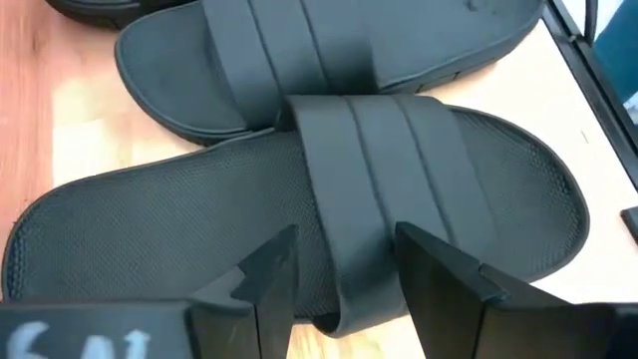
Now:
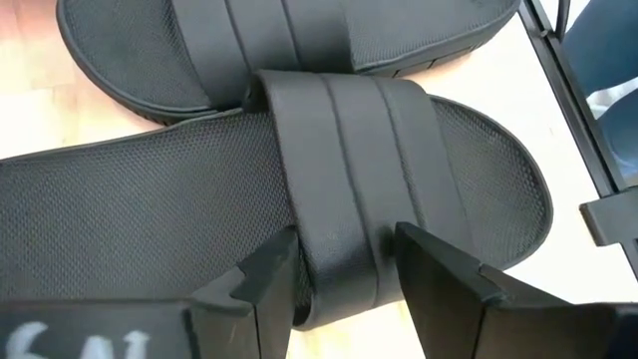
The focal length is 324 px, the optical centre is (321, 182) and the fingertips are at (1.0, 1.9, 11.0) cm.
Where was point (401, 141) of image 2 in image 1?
[425, 157]
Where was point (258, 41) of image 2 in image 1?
[290, 68]
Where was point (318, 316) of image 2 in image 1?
[348, 323]
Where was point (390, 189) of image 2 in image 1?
[417, 203]
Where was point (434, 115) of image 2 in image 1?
[457, 128]
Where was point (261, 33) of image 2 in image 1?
[292, 62]
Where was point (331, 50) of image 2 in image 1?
[356, 71]
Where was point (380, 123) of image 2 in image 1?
[402, 139]
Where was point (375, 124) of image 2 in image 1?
[397, 139]
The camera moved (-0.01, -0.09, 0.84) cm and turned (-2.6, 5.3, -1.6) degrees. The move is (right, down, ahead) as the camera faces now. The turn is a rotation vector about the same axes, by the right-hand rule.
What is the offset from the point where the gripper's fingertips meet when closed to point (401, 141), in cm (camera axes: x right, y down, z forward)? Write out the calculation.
Same point in image 1: (425, 157)
Lens distortion: small
Without the rotation = (425, 157) rotated by (2.6, -5.3, 1.6) degrees = (394, 145)
Shift in x = 394 - 401 = -7 px, too small to triangulate
Depth ≈ 12.9 cm
Right of the camera = (x - centre x) × depth / focal length = (401 - 321) × 12.9 / 324 = 3.2 cm
Down from the camera = (y - centre y) × depth / focal length = (141 - 182) × 12.9 / 324 = -1.6 cm
Offset = (right, down, depth) - fingertips = (3.2, -1.6, 12.9) - (1.0, 1.9, 11.0) = (2.2, -3.5, 1.9) cm
Between the fingers? no
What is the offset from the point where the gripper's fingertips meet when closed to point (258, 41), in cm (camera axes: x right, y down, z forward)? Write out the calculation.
Same point in image 1: (290, 68)
Lens distortion: small
Without the rotation = (290, 68) rotated by (2.6, -5.3, 1.6) degrees = (262, 48)
Shift in y = 48 - 41 = 7 px, too small to triangulate
Depth ≈ 13.6 cm
Right of the camera = (x - centre x) × depth / focal length = (258 - 321) × 13.6 / 324 = -2.6 cm
Down from the camera = (y - centre y) × depth / focal length = (41 - 182) × 13.6 / 324 = -5.9 cm
Offset = (right, down, depth) - fingertips = (-2.6, -5.9, 13.6) - (1.0, 1.9, 11.0) = (-3.6, -7.8, 2.6) cm
Between the fingers? no
